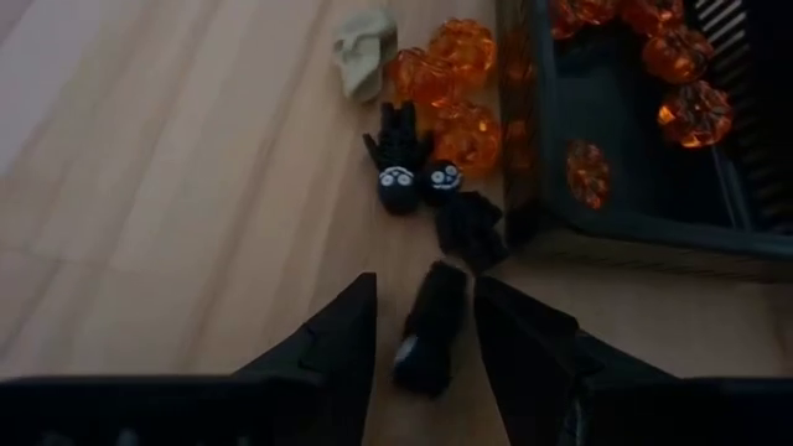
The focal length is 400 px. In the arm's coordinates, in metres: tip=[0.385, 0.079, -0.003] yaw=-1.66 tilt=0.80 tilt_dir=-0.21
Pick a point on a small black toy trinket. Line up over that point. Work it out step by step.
Small black toy trinket: at (430, 325)
Spot straight below the gripper: (436, 296)
Error right in the image ~ -0.002 m
Error up in the image ~ -0.008 m
Image right, in the arm's axes = (cos(yaw), sin(yaw)) = (cos(-1.66), sin(-1.66)) = (-0.089, -0.996)
Image up, in the arm's axes = (-sin(yaw), cos(yaw)) = (0.996, -0.089)
Move = error right * image right + error up * image up = -0.002 * (-0.089, -0.996) + (-0.008) * (0.996, -0.089) = (-0.008, 0.003) m
New position = tip + move = (0.385, 0.079) + (-0.008, 0.003) = (0.377, 0.082) m
Distance to move = sqrt((-0.008)**2 + 0.003**2) = 0.009 m
Already lined up (within 0.02 m)? 0.009 < 0.02, so yes
